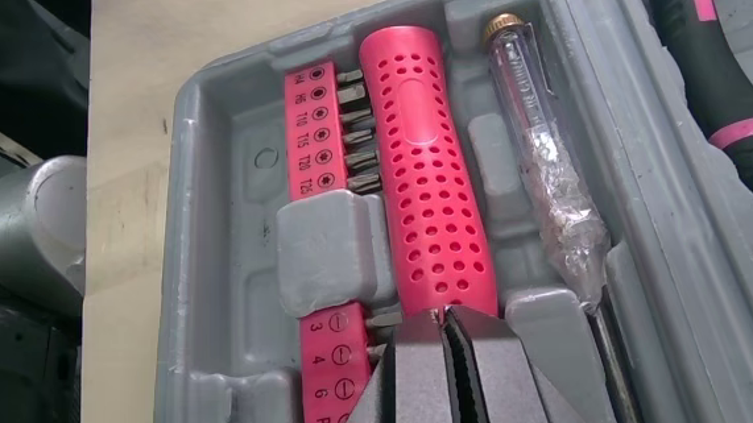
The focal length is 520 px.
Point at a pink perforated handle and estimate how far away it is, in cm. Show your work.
Pixel: (438, 241)
Edge pixels: (383, 181), (465, 167)
Size in pixels = √((465 - 383)² + (181 - 167)²) = 83 px
True size ≈ 2.0 cm
Depth = focal length · true size / size in pixels = 520 · 2.0 / 83 = 12.5 cm
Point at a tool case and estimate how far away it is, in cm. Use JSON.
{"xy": [716, 336], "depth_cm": 9.9}
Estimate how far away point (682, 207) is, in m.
0.11
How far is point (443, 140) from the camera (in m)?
0.13
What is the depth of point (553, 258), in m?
0.12
